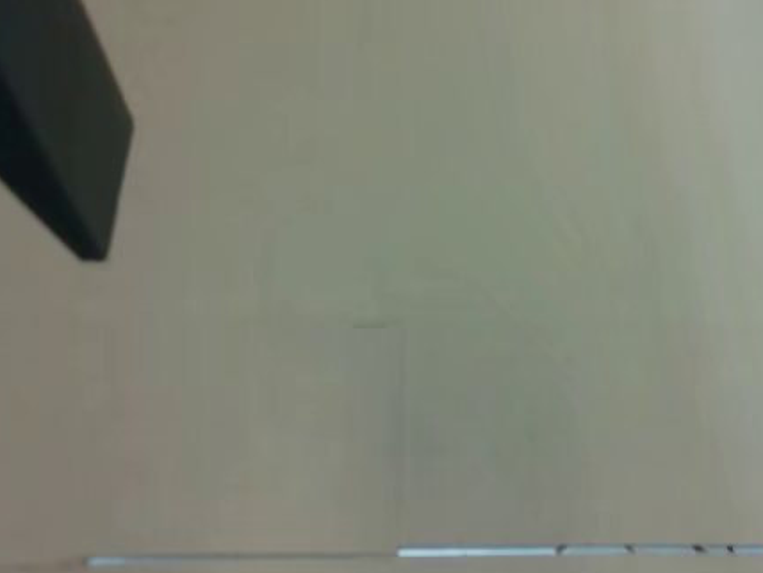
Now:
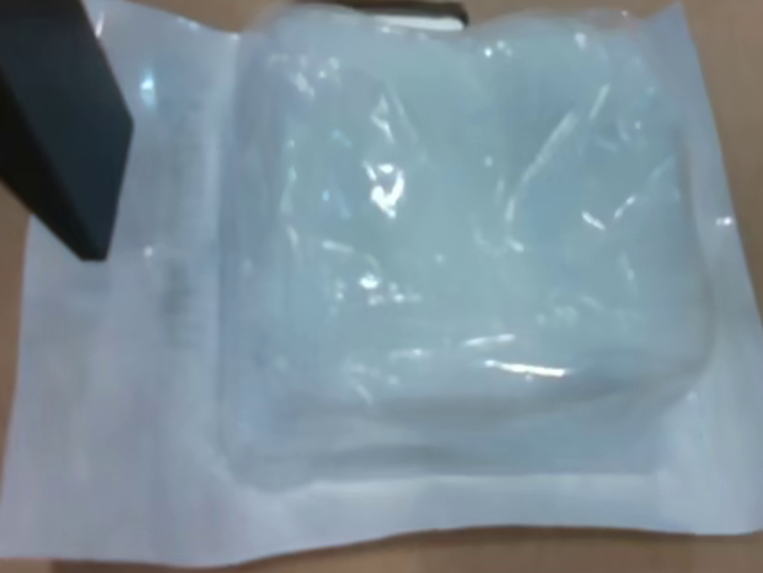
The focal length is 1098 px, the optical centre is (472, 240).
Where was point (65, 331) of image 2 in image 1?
out of view
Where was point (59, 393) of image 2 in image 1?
out of view
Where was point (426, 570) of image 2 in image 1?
out of view
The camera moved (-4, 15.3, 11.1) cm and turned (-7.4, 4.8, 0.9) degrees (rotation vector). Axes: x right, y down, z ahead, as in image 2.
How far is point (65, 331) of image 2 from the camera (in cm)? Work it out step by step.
Same point in image 1: out of view, so can't triangulate
Estimated depth ≈ 12.6 cm
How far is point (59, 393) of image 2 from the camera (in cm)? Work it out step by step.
Same point in image 1: out of view, so can't triangulate
Estimated depth ≈ 12.3 cm
